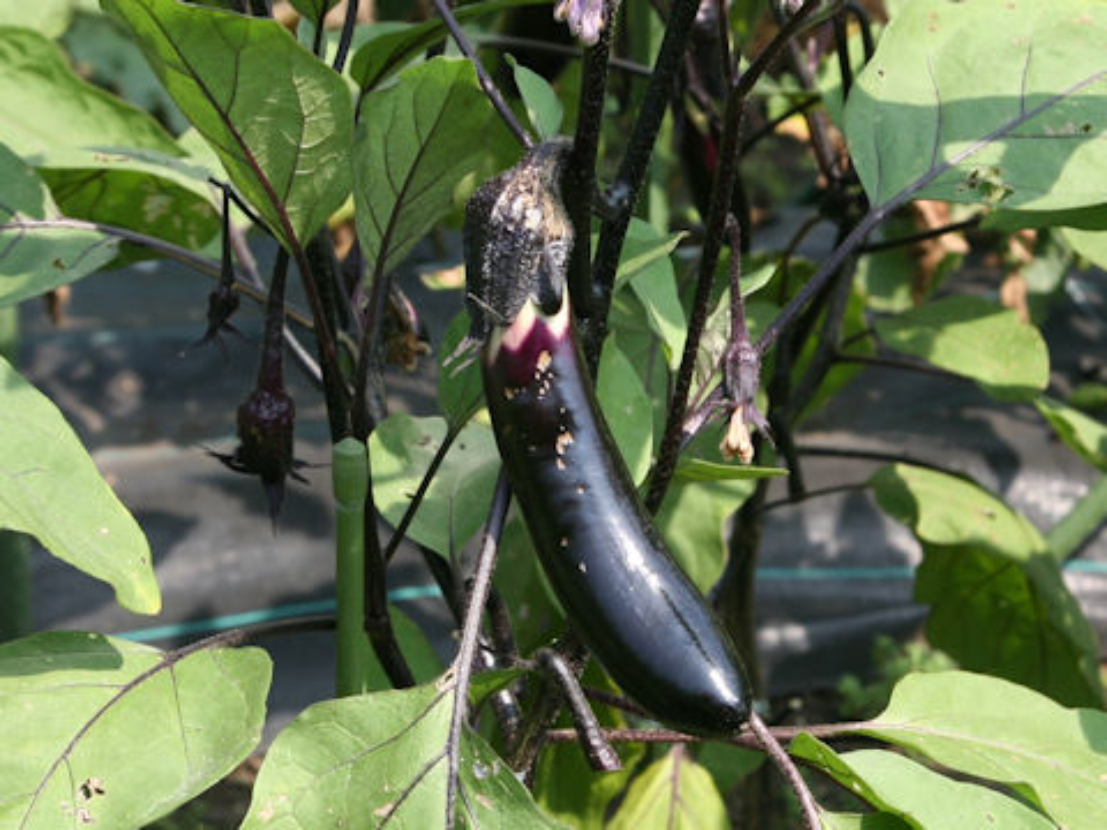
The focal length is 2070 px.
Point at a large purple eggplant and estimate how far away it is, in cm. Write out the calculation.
Position in the image: (582, 464)
Edges: (485, 187), (693, 732)
Size in pixels = √((693 − 485)² + (732 − 187)²) = 583 px
Actual size ≈ 18.5 cm
Distance from the camera = focal length × actual size ÷ size in pixels = 2070 × 18.5 ÷ 583 = 65.7 cm
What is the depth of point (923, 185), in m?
0.805
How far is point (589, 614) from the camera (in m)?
0.657
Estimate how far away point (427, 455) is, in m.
0.843
